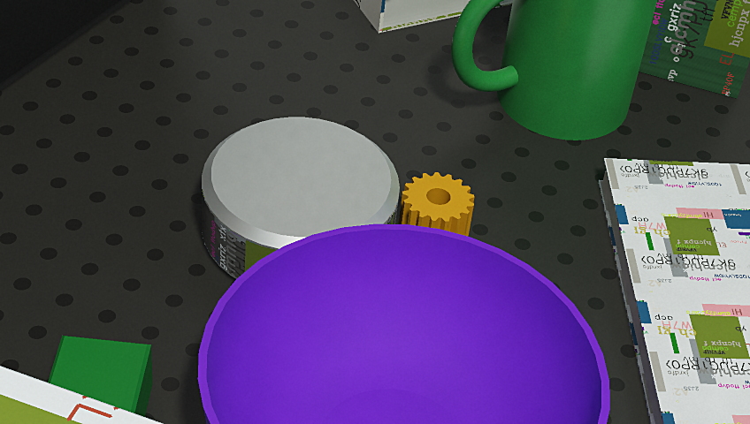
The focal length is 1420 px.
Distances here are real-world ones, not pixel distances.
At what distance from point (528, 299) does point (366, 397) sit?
0.075 meters

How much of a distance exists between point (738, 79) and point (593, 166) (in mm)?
100

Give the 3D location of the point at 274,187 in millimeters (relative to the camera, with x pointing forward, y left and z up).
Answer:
(598, 42, 10)

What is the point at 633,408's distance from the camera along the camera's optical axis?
22.50 inches

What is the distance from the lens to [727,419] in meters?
0.552

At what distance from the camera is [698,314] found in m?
0.592

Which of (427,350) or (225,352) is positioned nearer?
(225,352)

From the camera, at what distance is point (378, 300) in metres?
0.573

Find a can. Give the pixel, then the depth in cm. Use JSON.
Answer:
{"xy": [291, 187], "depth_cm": 59.9}

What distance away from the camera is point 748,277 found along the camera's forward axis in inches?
24.07

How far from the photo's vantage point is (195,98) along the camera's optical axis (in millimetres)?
692

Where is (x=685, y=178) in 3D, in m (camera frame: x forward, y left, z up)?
(0.656, -0.144, 0.015)

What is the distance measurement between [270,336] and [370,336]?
44 mm

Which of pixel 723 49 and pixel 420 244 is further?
pixel 723 49

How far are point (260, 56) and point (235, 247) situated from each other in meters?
0.163

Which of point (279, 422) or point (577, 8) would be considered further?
point (577, 8)

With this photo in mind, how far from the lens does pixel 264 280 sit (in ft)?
1.789

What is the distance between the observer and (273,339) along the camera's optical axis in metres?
0.553
